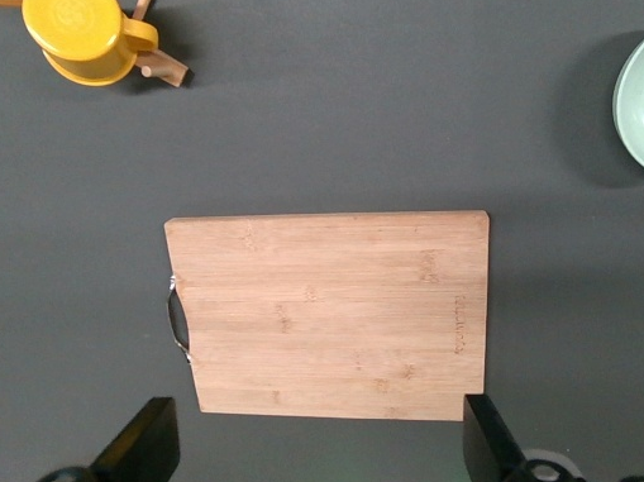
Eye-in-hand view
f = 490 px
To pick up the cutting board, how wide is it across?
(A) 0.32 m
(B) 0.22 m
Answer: (A)
